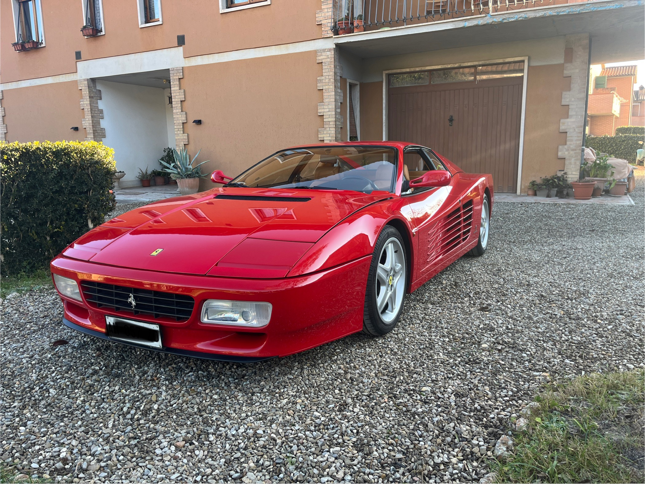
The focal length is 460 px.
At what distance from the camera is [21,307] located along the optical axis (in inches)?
141

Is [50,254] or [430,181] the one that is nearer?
[430,181]

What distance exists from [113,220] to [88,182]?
6.35 feet

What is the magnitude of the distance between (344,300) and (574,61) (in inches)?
371

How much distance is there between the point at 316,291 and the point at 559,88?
9.54 meters

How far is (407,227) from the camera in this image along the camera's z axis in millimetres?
3000

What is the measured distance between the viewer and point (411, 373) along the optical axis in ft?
7.97

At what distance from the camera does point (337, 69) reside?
9.95 m

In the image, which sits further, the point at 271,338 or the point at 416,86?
the point at 416,86

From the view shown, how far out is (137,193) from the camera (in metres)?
12.2

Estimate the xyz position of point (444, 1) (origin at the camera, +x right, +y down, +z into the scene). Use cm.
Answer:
(265, -522, 1004)

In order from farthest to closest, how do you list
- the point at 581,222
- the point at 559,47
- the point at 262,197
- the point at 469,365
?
the point at 559,47 > the point at 581,222 > the point at 262,197 > the point at 469,365

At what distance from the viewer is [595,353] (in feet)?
8.52

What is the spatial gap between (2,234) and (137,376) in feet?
9.64

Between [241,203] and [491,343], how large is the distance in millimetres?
1793

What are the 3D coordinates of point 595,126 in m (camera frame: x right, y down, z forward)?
(18.09, -7.64, 30.56)

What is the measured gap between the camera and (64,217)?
449 centimetres

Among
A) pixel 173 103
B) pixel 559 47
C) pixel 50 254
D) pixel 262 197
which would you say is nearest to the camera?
pixel 262 197

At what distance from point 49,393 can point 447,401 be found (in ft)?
6.37

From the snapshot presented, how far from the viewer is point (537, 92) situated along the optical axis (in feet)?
32.1

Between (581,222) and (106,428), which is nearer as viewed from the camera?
(106,428)

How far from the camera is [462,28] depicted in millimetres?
8656

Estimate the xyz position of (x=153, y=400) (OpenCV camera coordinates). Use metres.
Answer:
(-0.81, 0.76, 2.21)
